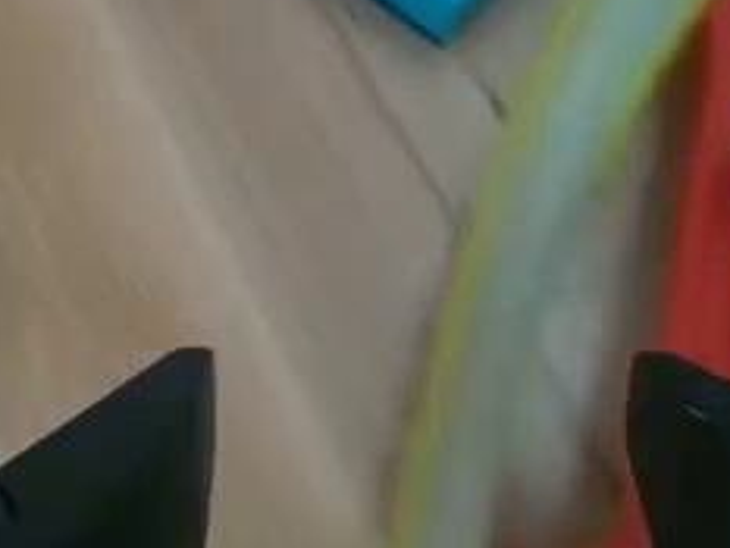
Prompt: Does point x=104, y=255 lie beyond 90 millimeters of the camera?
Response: Yes.

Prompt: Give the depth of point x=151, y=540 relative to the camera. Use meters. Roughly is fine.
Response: Its depth is about 0.08 meters.

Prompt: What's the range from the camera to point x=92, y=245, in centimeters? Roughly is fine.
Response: Approximately 16 centimeters.

